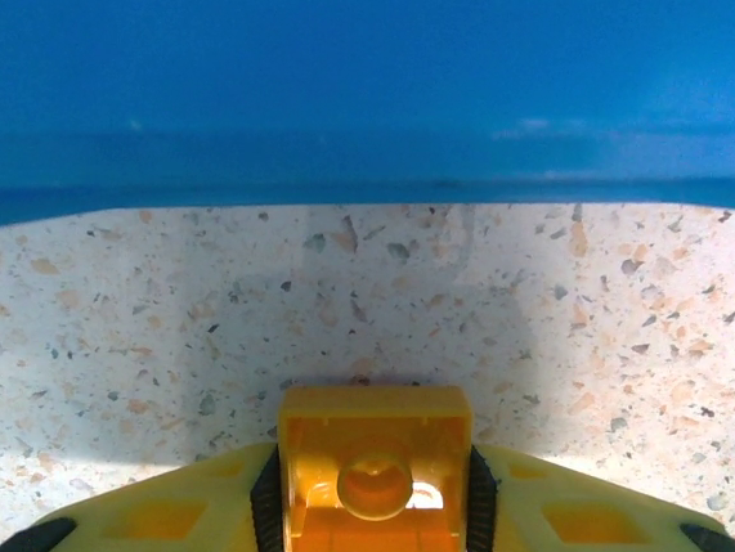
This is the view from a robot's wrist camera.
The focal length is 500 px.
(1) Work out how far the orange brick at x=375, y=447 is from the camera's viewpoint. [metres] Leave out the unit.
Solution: 0.084
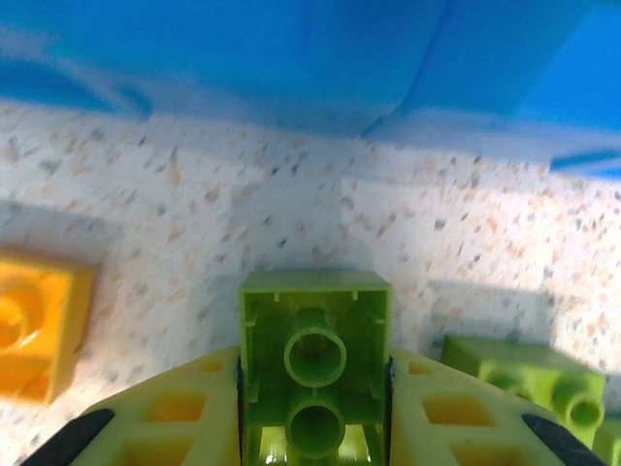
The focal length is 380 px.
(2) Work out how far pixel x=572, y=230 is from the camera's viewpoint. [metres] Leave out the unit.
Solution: 0.105
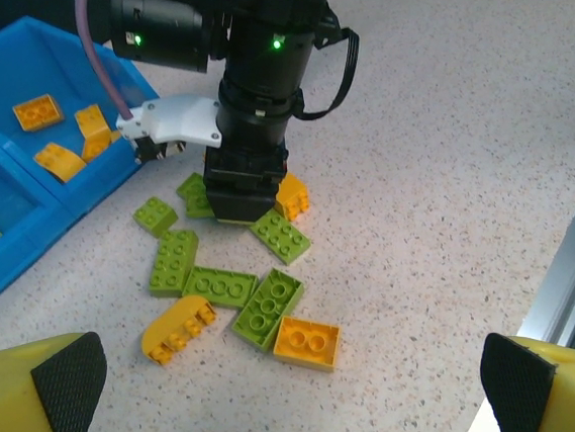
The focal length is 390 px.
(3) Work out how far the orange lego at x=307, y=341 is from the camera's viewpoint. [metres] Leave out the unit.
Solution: 0.312
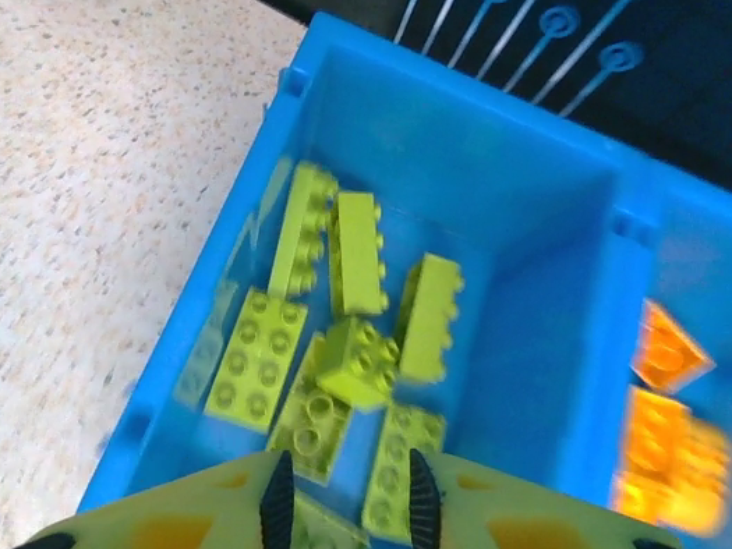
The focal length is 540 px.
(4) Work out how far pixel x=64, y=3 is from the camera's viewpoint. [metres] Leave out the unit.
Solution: 0.318
